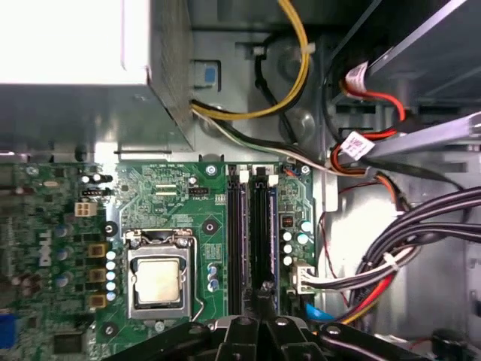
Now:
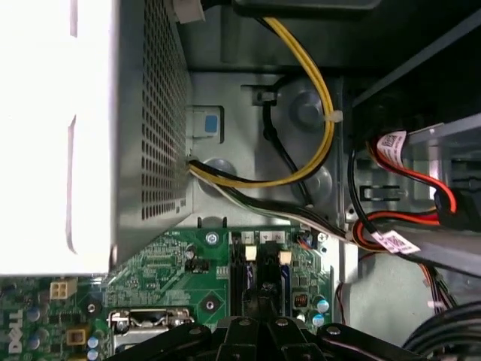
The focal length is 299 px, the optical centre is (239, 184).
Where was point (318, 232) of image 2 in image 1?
[302, 164]
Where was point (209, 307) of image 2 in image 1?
[209, 228]
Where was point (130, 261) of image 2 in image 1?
[141, 189]
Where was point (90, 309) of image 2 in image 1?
[108, 230]
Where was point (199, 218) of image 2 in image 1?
[200, 155]
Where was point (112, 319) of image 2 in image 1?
[126, 237]
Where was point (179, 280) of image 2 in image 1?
[184, 206]
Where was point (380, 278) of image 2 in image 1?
[358, 210]
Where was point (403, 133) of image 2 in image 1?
[365, 63]
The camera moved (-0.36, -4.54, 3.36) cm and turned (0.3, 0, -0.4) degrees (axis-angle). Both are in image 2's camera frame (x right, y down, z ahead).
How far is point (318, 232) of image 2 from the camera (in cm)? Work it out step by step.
Same point in image 1: (302, 164)
Lens distortion: small
Without the rotation = (302, 164) rotated by (-0.3, 0, 0.4) degrees = (302, 166)
Parallax in y = 166 - 232 = -66 px
Pixels from centre = 166 - 184 = -18 px
Depth = (focal length * move down - pixels from centre * move ahead) / parallax = (299 * (-4.54) - (-18) * 3.36) / (-66) = (-1357.46 - (-60.48)) / (-66) = -1296.98 / (-66) = 19.7 cm
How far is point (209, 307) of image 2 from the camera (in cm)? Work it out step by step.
Same point in image 1: (209, 228)
Lens distortion: small
Without the rotation = (209, 228) rotated by (-0.3, 0, 0.4) degrees = (209, 229)
Parallax in y = 229 - 307 = -78 px
Pixels from centre = 229 - 184 = 45 px
Depth = (focal length * move down - pixels from centre * move ahead) / parallax = (299 * (-4.54) - 45 * 3.36) / (-78) = (-1357.46 - 151.2) / (-78) = -1508.66 / (-78) = 19.3 cm
